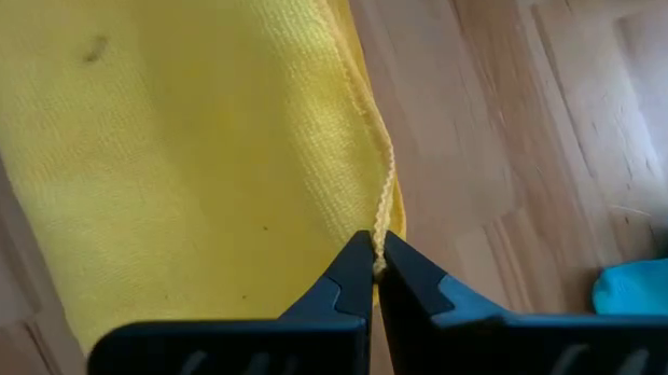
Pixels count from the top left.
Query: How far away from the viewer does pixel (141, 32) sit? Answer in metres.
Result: approximately 0.145 metres
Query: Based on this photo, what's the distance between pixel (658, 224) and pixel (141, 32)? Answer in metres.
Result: approximately 0.283 metres
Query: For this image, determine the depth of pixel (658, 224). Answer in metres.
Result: approximately 0.193 metres
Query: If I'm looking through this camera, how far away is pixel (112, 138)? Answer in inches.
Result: approximately 5.7 inches
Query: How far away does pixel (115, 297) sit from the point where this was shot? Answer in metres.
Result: approximately 0.141 metres
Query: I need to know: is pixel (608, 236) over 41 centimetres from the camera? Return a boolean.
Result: false
